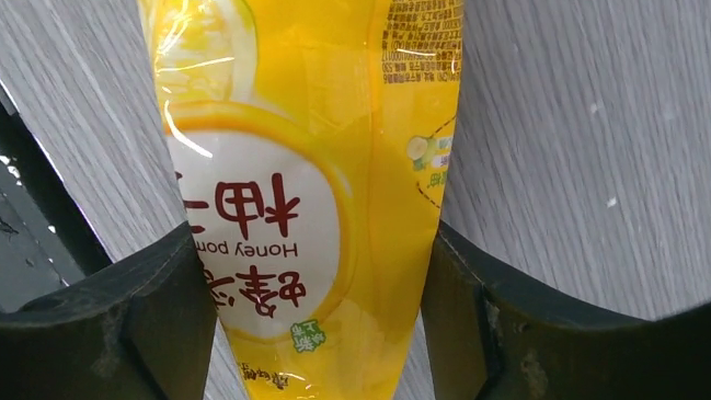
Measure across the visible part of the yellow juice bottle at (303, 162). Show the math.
Actual size ≈ 6.0 cm
Edges: (174, 162), (447, 162)
Size in the image = 447 − 174 = 273 px
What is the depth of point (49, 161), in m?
0.161
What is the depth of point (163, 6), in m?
0.089
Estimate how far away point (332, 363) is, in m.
0.125
